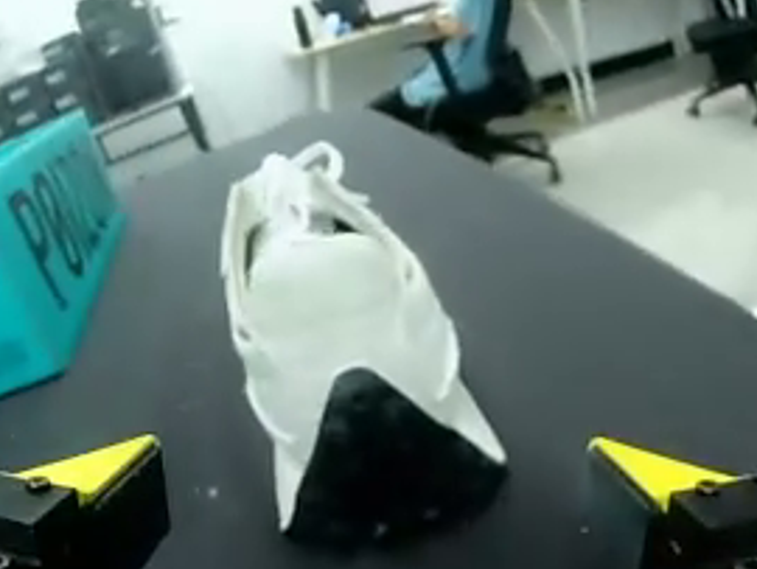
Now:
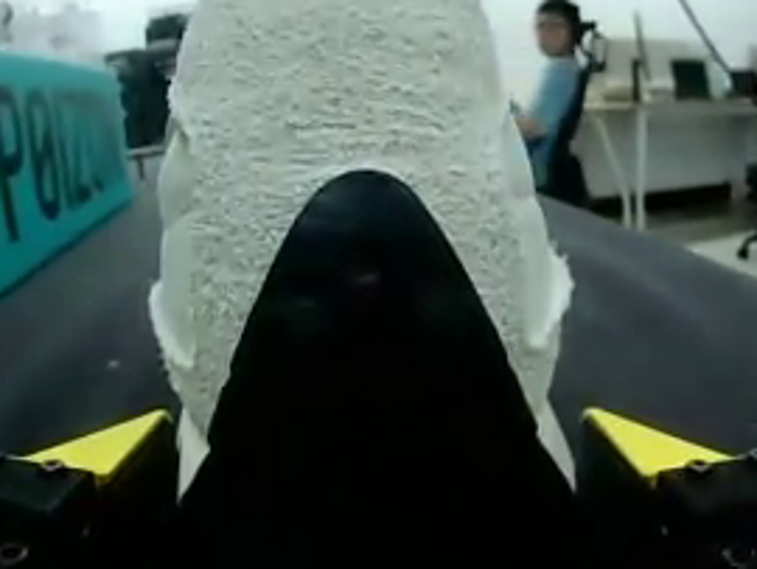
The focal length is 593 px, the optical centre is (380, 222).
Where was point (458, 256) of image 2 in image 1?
[398, 389]
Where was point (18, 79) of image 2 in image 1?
[24, 175]
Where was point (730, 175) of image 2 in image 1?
[671, 33]
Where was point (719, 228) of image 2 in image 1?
[667, 88]
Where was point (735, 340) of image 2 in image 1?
[603, 312]
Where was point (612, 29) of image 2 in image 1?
out of view
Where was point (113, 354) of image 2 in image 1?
[191, 394]
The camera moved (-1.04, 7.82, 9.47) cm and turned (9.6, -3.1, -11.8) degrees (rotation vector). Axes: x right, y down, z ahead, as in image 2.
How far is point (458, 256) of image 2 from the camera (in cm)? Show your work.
In image 1: (398, 389)
Lens distortion: small
Without the rotation = (398, 389) rotated by (-9.6, 3.1, 11.8) degrees = (385, 506)
Shift in y = 506 − 256 = 250 px
Pixels from centre = 506 − 222 = 284 px
Depth = (focal length × move down − pixels from centre × move ahead) / shift = (593 × 7.82 − 284 × 9.47) / 250 = (4637.26 − 2689.48) / 250 = 1947.78 / 250 = 7.8 cm
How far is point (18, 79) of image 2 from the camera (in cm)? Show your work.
In image 1: (24, 175)
Lens distortion: too large to triangulate
Depth by eye ≈ 35.7 cm
